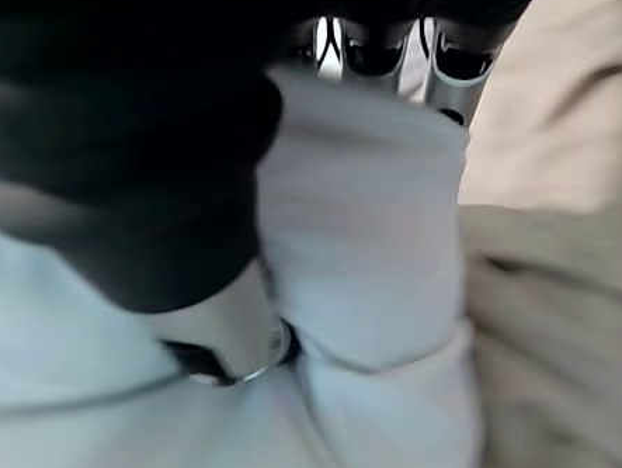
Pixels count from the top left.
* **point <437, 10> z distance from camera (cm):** 6.7
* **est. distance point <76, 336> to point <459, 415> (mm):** 96
